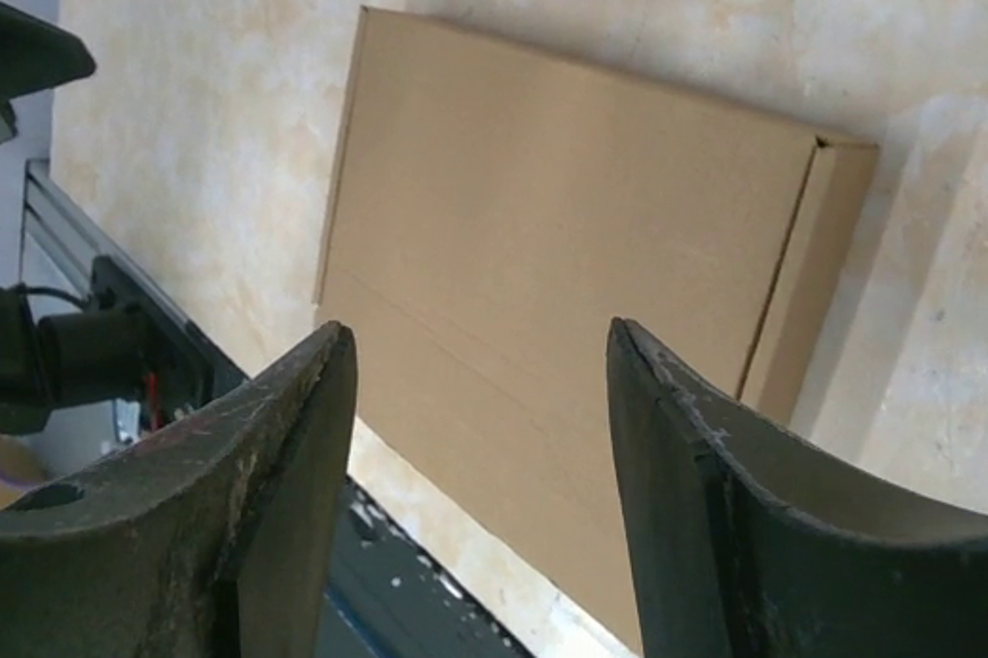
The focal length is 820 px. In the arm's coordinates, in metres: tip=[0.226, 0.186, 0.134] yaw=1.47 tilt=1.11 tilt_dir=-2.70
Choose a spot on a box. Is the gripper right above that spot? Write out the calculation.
Box: pixel (566, 196)
Where the gripper would land: (737, 302)
Offset right in the picture ≈ -0.058 m
Offset up in the picture ≈ 0.029 m
Picture right, in the arm's axes = (cos(yaw), sin(yaw)) = (cos(1.47), sin(1.47)) = (0.101, 0.995)
Picture up, in the arm's axes = (-sin(yaw), cos(yaw)) = (-0.995, 0.101)
Move = offset right * picture right + offset up * picture up = -0.058 * (0.101, 0.995) + 0.029 * (-0.995, 0.101) = (-0.035, -0.055) m
Goal = tip + move = (0.226, 0.186) + (-0.035, -0.055) = (0.191, 0.131) m
Distance to move = sqrt((-0.035)^2 + (-0.055)^2) = 0.065 m
Lined up (within 0.02 m)? 0.065 >= 0.02, so no
